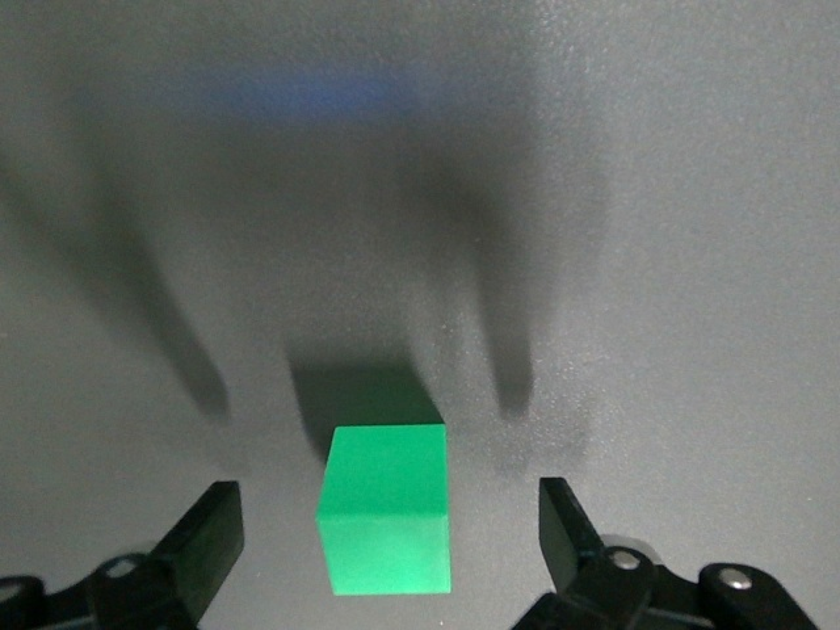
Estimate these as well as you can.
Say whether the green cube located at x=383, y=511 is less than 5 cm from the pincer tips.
Yes
